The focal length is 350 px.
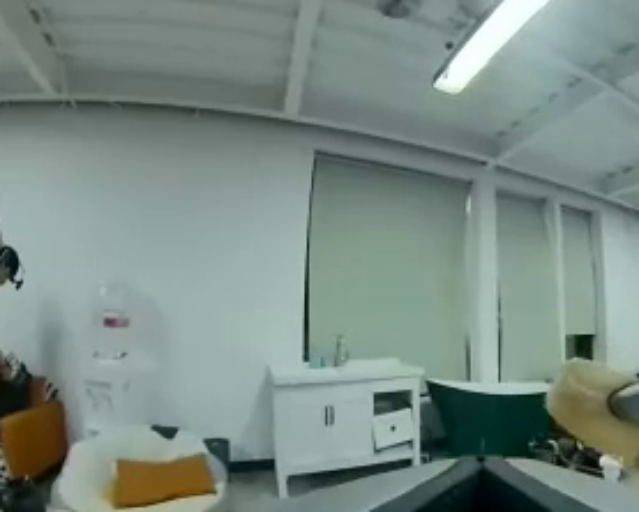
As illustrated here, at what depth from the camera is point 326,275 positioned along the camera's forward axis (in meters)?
2.917

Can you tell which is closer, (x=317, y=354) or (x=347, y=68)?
(x=347, y=68)

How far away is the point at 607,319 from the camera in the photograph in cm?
308.5

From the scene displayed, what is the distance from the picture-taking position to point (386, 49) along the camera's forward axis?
7.144 feet

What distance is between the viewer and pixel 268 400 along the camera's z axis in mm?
2611

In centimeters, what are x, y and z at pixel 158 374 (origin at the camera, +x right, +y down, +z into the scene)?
(-118.0, 79.5, 253.2)

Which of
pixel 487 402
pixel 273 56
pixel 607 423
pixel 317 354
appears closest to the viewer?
pixel 607 423

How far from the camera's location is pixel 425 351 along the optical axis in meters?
2.925

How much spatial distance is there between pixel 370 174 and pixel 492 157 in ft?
3.834

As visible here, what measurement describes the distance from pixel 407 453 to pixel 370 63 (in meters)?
2.751

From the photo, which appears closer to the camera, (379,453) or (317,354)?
(379,453)

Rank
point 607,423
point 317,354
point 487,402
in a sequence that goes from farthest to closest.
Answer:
1. point 317,354
2. point 487,402
3. point 607,423

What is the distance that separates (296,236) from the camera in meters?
2.888

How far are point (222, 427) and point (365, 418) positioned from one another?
1.073 meters

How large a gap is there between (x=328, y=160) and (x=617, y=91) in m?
2.329

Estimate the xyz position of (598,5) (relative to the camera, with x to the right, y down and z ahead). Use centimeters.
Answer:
(136.8, -149.4, 129.8)

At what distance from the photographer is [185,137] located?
9.459 feet

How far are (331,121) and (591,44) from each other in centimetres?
199.8

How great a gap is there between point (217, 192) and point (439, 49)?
6.214ft

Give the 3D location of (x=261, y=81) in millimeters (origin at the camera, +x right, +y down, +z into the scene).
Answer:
(-508, -1328, 2751)

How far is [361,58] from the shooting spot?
2320 mm

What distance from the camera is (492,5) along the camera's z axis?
51.96 inches
